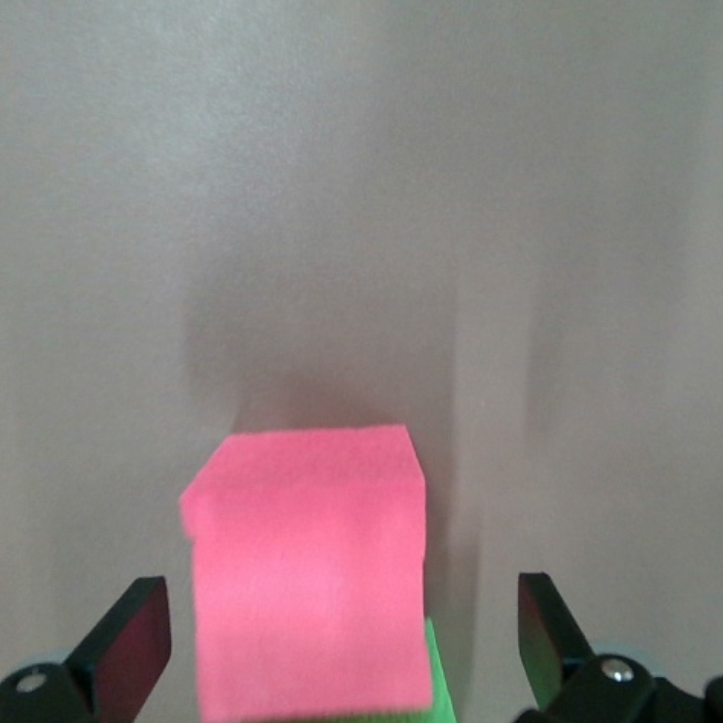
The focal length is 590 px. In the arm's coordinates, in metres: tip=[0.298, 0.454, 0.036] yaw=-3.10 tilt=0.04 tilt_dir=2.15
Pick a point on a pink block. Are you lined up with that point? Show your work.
Pink block: at (306, 520)
Where the gripper would land: (343, 584)
Error right in the picture ≈ -0.008 m
Error up in the picture ≈ 0.028 m
Picture right, in the arm's axes = (cos(yaw), sin(yaw)) = (cos(-3.10), sin(-3.10)) = (-0.999, -0.042)
Picture up, in the arm's axes = (-sin(yaw), cos(yaw)) = (0.042, -0.999)
Move = error right × picture right + error up × picture up = -0.008 × (-0.999, -0.042) + 0.028 × (0.042, -0.999) = (0.009, -0.028) m
Goal = tip + move = (0.298, 0.454) + (0.009, -0.028) = (0.307, 0.426) m
Distance to move = √(0.009² + (-0.028)²) = 0.029 m
Lined up (within 0.02 m)? 0.029 ≥ 0.02, so no
